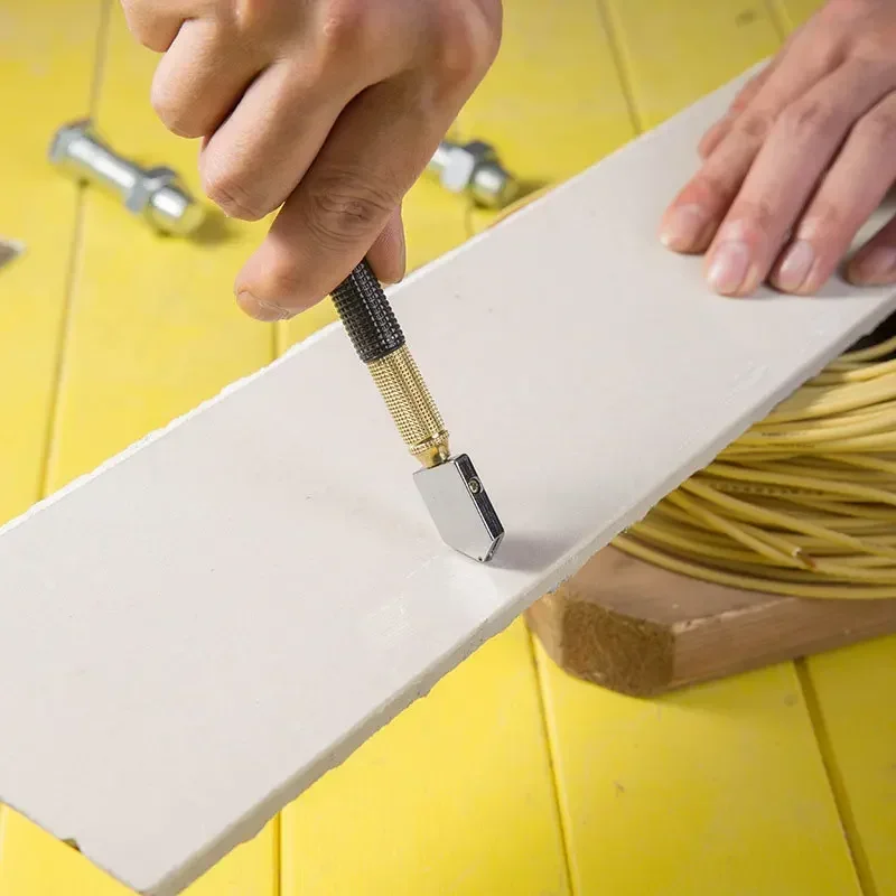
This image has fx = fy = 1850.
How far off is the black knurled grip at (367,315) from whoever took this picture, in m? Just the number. 0.425
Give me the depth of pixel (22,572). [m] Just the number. 0.462
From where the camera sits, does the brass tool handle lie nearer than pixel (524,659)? Yes.
